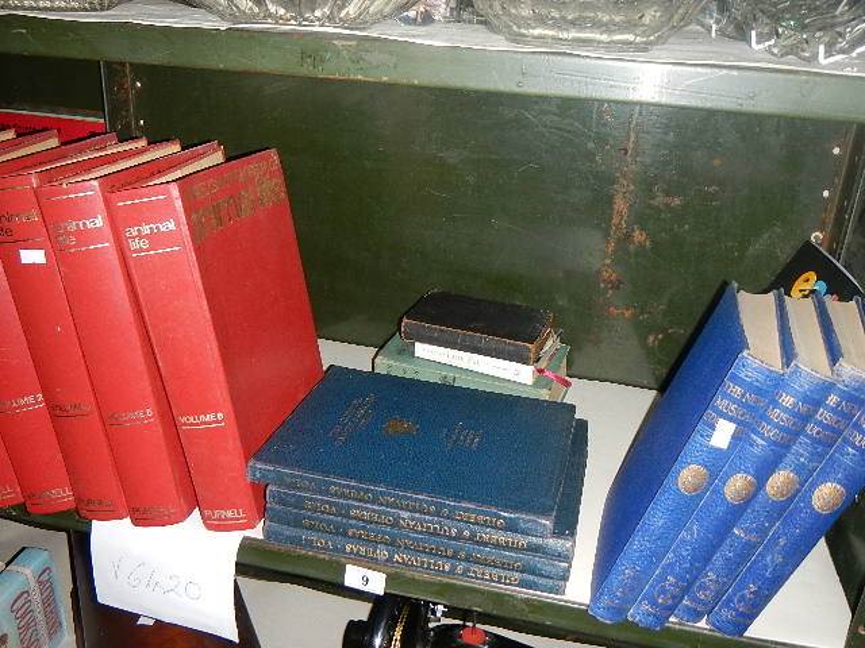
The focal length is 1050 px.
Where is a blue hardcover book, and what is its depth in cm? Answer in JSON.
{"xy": [684, 444], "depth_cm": 72.3}
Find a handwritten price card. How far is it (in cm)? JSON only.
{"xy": [168, 573], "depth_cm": 86.3}
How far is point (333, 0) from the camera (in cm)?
74.6
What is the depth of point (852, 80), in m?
0.673
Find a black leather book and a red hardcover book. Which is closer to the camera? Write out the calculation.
Black leather book: pixel (479, 327), depth ≈ 97.1 cm
Red hardcover book: pixel (118, 344), depth ≈ 81.2 cm
Depths: 81.2 < 97.1
Closer to the camera: red hardcover book
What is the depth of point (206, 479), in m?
0.849
